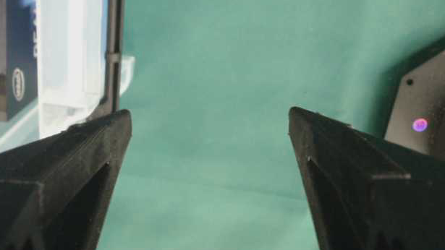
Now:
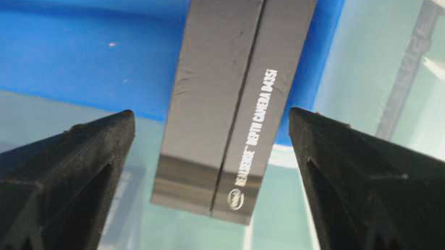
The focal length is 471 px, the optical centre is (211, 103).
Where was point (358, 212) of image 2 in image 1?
on the gripper
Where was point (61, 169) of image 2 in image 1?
on the gripper
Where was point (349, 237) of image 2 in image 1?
on the gripper
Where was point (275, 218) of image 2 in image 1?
hidden
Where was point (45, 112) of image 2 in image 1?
out of view
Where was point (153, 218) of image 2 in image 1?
hidden
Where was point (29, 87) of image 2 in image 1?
out of view
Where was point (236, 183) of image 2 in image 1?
out of view
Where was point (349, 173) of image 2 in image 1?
on the gripper
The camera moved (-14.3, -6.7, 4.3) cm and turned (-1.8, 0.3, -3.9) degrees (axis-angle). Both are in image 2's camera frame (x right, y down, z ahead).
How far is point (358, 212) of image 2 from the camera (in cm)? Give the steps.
Same point in image 1: it moves with the camera, so can't triangulate
Estimated depth: about 10.6 cm
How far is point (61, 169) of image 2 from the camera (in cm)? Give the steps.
Same point in image 1: it moves with the camera, so can't triangulate
Estimated depth: about 10.7 cm
